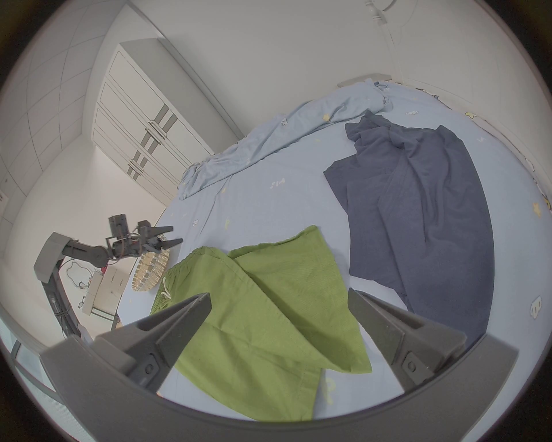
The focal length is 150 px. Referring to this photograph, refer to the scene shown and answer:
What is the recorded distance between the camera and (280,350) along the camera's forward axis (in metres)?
0.18

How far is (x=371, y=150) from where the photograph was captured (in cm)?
29.5

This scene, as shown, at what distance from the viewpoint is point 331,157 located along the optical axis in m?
0.39

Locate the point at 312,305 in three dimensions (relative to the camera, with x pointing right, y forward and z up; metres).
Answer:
(0.054, 0.196, -0.124)

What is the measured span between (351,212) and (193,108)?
5.166 ft

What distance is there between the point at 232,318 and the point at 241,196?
38.9 centimetres

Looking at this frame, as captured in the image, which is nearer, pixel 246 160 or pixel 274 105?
pixel 246 160

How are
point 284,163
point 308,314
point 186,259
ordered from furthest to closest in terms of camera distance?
1. point 284,163
2. point 186,259
3. point 308,314

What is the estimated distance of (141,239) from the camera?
1.003 feet

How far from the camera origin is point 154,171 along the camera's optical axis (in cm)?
149.4

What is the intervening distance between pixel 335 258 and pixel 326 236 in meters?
0.05

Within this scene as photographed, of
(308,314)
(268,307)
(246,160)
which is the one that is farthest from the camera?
(246,160)

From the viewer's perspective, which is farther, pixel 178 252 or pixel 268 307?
pixel 178 252

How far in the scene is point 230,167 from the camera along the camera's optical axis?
28.51 inches

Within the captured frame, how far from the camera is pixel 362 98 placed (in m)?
0.43

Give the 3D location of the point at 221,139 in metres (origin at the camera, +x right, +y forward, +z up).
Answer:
(-0.550, 1.360, 0.837)

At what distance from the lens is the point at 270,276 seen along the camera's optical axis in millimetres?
246

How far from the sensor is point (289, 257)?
256 millimetres

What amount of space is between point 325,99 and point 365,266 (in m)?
0.70

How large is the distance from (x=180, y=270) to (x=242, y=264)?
225 mm

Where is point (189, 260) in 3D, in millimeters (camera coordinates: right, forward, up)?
(-252, 394, -117)

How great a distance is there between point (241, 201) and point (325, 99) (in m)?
0.58

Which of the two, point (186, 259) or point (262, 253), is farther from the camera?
point (186, 259)
